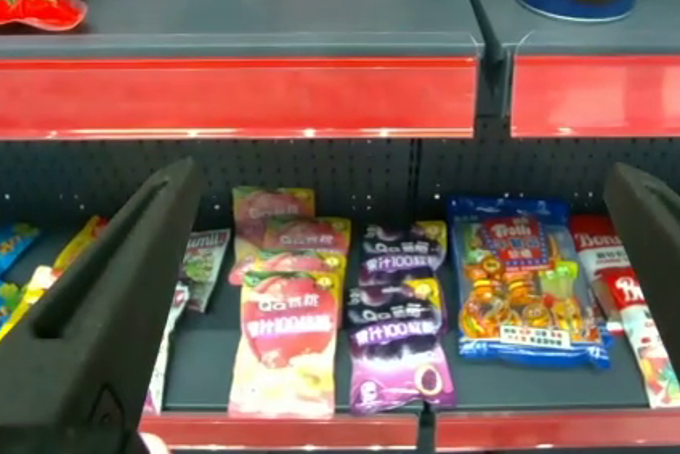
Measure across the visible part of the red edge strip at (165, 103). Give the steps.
True size ≈ 3.8 cm
Edges: (165, 60), (166, 137)
Size in pixels = √((166 - 165)² + (137 - 60)²) = 77 px
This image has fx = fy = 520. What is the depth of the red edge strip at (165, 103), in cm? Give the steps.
Depth = focal length × true size / size in pixels = 520 × 3.8 / 77 = 25.7 cm
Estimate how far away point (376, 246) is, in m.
0.668
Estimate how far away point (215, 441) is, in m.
0.553
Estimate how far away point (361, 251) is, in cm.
66.6
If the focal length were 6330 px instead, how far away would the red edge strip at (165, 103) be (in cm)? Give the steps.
Depth = focal length × true size / size in pixels = 6330 × 3.8 / 77 = 312.4 cm
